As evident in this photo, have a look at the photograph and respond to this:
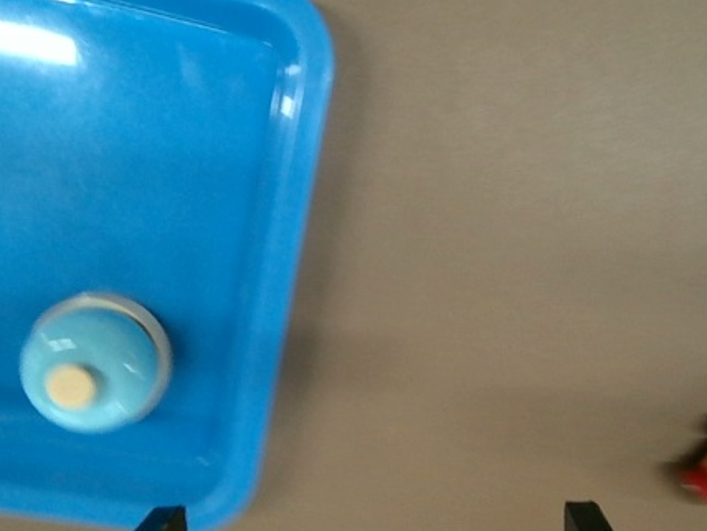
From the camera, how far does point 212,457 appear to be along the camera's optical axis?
0.333 metres

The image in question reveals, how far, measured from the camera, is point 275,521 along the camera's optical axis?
1.157ft

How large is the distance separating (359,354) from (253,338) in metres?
0.061

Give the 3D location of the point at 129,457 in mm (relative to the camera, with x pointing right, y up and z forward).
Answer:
(-115, -99, 339)

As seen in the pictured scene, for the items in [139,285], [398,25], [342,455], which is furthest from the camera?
[342,455]

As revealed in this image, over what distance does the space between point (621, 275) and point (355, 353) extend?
5.76 inches

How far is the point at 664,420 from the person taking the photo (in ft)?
1.120

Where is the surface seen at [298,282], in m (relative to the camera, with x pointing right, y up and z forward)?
(-0.027, -0.008, 0.327)

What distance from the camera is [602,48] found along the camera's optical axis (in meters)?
0.305

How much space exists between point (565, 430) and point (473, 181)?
0.148 metres

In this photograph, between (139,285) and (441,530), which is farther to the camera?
(441,530)

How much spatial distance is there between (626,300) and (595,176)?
69 mm

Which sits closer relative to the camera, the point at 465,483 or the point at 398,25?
the point at 398,25

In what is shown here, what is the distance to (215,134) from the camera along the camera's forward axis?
0.310 meters

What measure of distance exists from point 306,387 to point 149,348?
0.081m

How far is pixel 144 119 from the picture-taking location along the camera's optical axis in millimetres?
309

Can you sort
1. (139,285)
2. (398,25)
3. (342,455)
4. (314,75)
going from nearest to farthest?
(314,75) < (398,25) < (139,285) < (342,455)

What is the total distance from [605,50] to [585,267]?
0.356 ft

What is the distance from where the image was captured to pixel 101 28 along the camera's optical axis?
0.992 feet

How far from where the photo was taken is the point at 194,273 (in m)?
0.323

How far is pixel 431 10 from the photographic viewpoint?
0.302 meters

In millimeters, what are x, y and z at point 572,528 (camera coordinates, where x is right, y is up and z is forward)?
(47, -57, 133)
